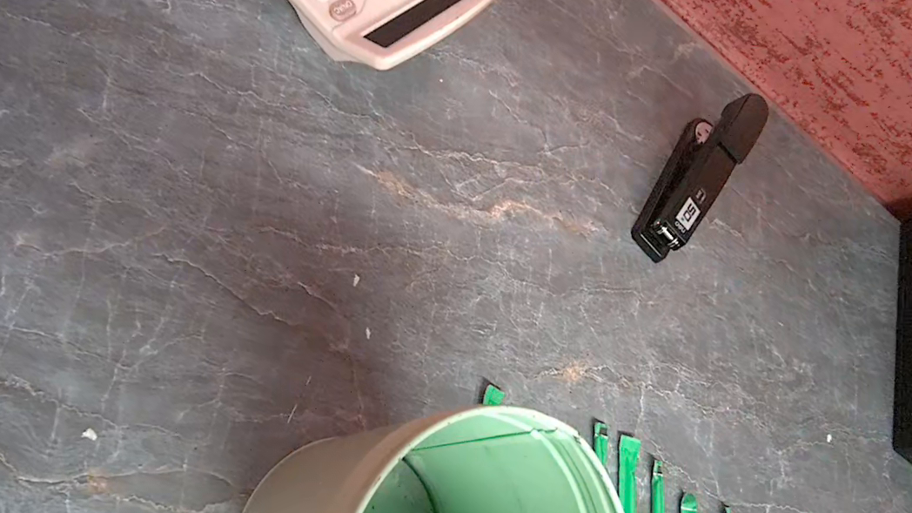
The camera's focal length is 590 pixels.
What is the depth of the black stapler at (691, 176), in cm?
47.2
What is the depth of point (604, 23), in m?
0.50
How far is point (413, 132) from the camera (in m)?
0.38
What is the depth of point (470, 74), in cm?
41.3
